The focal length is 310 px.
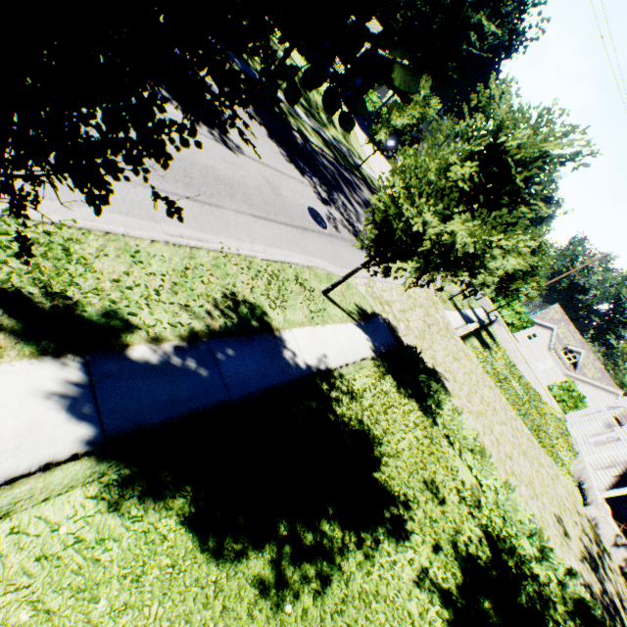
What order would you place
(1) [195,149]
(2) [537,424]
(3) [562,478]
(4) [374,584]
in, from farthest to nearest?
(2) [537,424] > (3) [562,478] > (1) [195,149] > (4) [374,584]

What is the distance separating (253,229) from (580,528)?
60.4 ft

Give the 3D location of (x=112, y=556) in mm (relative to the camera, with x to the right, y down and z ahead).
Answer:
(-1937, 2342, 3016)

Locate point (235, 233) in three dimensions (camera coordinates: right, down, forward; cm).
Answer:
(-188, -192, 755)

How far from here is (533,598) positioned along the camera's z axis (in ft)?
23.6

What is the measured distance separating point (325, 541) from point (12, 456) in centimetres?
402

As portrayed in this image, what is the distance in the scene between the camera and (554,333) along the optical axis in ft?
171

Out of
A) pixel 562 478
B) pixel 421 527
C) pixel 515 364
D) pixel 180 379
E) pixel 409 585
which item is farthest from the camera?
pixel 515 364

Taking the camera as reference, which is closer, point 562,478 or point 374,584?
point 374,584

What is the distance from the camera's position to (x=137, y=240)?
5172 mm

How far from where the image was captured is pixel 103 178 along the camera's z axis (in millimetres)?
2307

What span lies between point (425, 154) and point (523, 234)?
3.01 metres

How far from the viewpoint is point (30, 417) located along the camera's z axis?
3125 mm

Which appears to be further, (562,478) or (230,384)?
(562,478)

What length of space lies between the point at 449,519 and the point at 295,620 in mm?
4700

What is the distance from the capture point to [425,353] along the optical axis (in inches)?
520

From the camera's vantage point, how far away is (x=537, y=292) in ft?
211

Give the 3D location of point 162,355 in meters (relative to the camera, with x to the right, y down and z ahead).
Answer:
(-2.16, 0.60, 4.48)

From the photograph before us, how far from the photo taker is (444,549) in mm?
6262

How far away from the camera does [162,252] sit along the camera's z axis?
17.8 ft

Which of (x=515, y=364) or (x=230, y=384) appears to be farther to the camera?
(x=515, y=364)

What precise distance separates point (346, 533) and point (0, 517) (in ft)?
14.1

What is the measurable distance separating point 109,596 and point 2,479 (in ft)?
4.67
